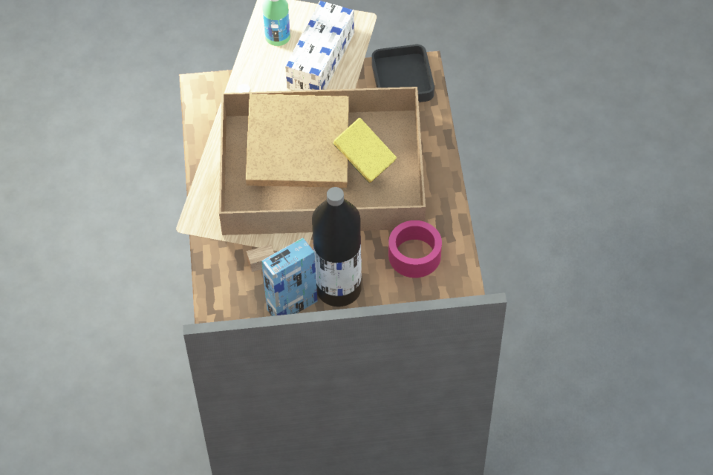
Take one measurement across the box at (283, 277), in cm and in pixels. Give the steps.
Real size ≈ 10.2 cm
Edges: (263, 280), (315, 274)
Size in the image = √((315 - 263)² + (280 - 274)²) = 52 px
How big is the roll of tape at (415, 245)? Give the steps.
Real size ≈ 11.3 cm
Edges: (415, 220), (415, 277)
Size in the image = 277 - 220 = 57 px
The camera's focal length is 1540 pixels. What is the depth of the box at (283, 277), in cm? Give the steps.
Distance from the camera = focal length · real size / size in the image = 1540 · 10.2 / 52 = 302.1 cm
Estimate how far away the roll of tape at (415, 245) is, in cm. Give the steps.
Distance from the camera = focal length · real size / size in the image = 1540 · 11.3 / 57 = 305.3 cm
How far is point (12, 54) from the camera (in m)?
4.226
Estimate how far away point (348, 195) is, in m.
3.093
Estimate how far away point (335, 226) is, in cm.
274.7
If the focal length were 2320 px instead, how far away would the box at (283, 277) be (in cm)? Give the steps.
Distance from the camera = focal length · real size / size in the image = 2320 · 10.2 / 52 = 455.1 cm
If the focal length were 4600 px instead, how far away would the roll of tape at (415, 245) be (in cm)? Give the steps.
Distance from the camera = focal length · real size / size in the image = 4600 · 11.3 / 57 = 911.9 cm
